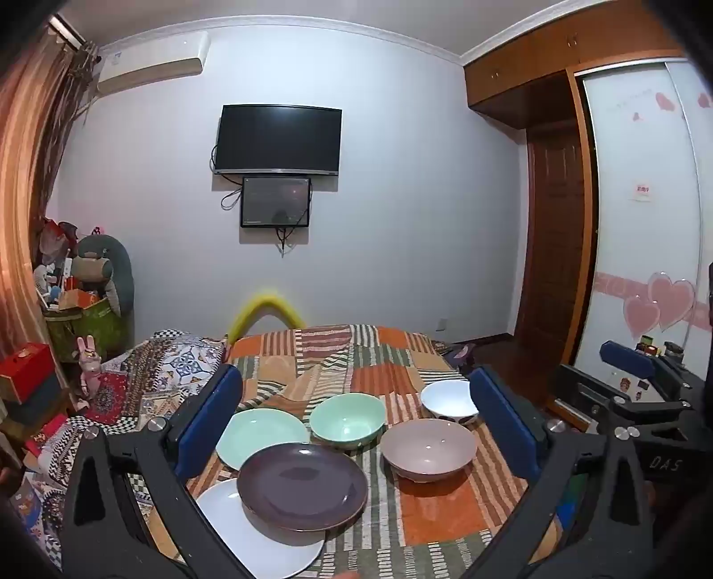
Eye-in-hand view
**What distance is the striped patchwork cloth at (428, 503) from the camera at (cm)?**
Somewhere near 29.5cm.

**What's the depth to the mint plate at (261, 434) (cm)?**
Maybe 46.1cm.

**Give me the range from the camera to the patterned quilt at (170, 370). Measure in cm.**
Its depth is about 65.5cm.

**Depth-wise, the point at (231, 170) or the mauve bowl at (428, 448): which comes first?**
The mauve bowl at (428, 448) is the nearer one.

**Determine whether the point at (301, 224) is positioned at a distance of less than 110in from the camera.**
yes

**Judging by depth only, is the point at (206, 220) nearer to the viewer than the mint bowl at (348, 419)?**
no

